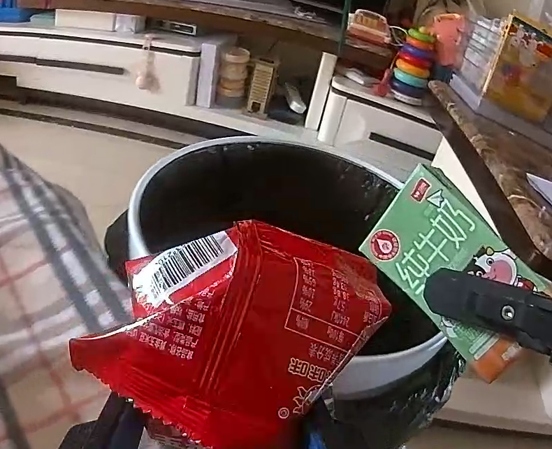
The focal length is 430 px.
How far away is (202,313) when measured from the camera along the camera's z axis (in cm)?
8.9

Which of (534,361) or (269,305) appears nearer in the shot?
(269,305)

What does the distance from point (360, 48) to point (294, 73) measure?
13.56 inches

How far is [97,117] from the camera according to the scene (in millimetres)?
1384

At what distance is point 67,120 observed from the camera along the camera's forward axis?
1.358 m

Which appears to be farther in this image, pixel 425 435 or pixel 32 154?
pixel 32 154

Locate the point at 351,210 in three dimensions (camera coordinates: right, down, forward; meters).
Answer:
(0.059, -0.011, 0.335)

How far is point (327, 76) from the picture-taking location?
50.91 inches

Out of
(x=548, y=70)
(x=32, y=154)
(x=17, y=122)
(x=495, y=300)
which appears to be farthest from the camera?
(x=17, y=122)

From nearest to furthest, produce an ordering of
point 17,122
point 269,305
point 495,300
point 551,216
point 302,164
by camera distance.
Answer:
point 269,305
point 495,300
point 302,164
point 551,216
point 17,122

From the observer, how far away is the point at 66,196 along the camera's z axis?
25.0cm

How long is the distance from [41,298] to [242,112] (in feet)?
4.171

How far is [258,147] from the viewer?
1.039 ft

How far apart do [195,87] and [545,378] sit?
4.094ft

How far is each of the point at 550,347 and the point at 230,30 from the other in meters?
1.306

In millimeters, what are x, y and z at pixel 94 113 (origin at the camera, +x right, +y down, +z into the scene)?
(-623, -407, 1398)

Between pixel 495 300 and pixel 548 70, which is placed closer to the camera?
pixel 495 300

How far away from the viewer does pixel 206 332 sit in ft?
0.292

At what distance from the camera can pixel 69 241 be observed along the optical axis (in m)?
0.197

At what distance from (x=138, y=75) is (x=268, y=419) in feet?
4.550

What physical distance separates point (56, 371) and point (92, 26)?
4.680 feet

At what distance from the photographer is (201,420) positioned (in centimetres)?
8.7

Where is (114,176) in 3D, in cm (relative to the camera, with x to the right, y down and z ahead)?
(-45.5, -14.4, 116.6)
